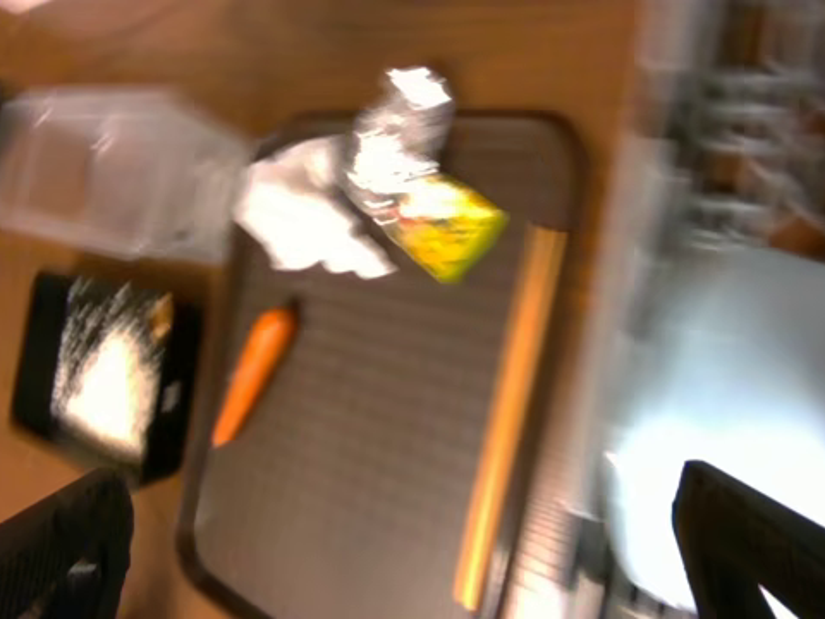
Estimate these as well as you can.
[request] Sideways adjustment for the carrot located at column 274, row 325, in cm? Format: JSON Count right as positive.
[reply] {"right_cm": -10.8}
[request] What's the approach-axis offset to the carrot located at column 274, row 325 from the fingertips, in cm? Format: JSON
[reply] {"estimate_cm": 32.0}
